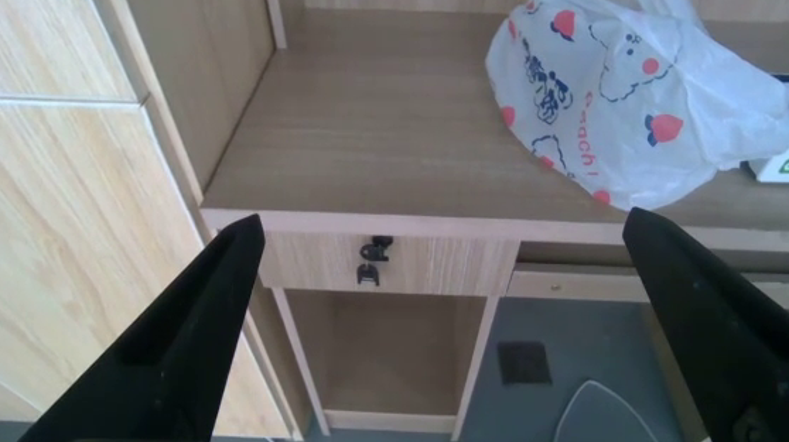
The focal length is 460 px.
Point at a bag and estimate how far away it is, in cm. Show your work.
Pixel: (627, 91)
Edge pixels: (563, 173), (702, 24)
Size in the image = √((702 - 563)² + (173 - 24)²) = 204 px
Actual size ≈ 16.3 cm
Distance from the camera = focal length · actual size / size in the image = 460 · 16.3 / 204 = 36.8 cm
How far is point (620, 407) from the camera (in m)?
1.037
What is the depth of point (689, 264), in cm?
9.9
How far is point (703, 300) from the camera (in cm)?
9.3
